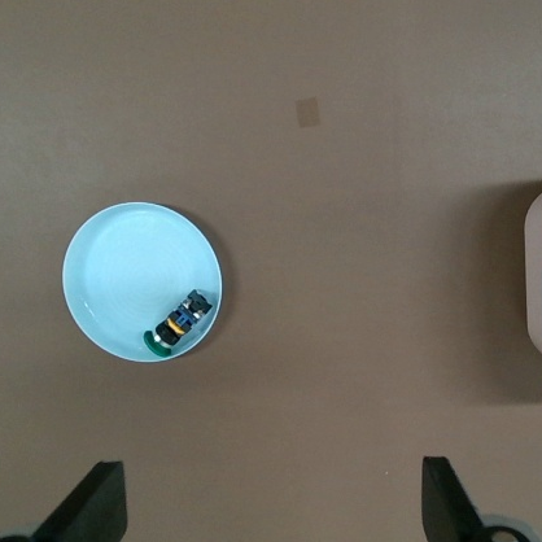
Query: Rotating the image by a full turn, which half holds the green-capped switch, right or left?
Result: Left
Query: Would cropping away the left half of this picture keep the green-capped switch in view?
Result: No
